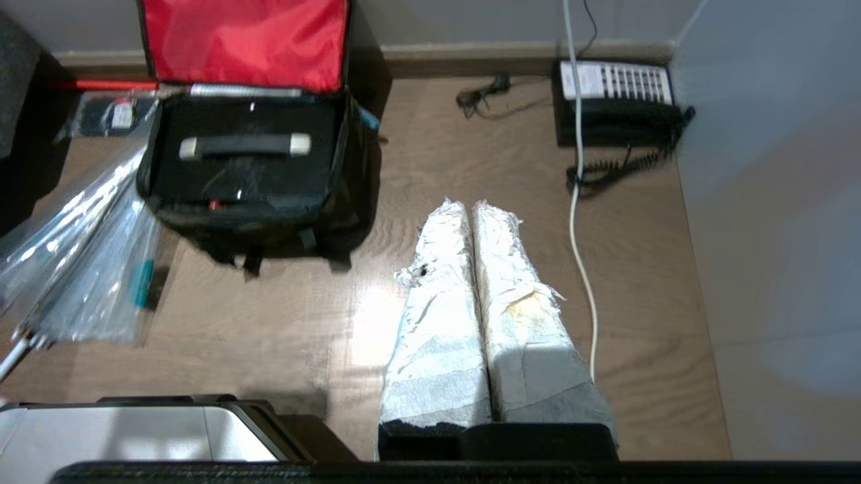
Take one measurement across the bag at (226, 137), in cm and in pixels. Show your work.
Physical span: about 32.8 cm
Edges: (151, 137), (365, 137)
Apparent span = 365 - 151 = 214 px
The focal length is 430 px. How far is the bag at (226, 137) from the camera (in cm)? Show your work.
Distance = focal length * physical span / apparent span = 430 * 32.8 / 214 = 65.9 cm
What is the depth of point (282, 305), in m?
0.739
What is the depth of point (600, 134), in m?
0.781
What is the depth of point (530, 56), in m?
0.816
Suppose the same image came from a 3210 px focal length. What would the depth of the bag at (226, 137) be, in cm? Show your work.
Distance = focal length * physical span / apparent span = 3210 * 32.8 / 214 = 492.0 cm
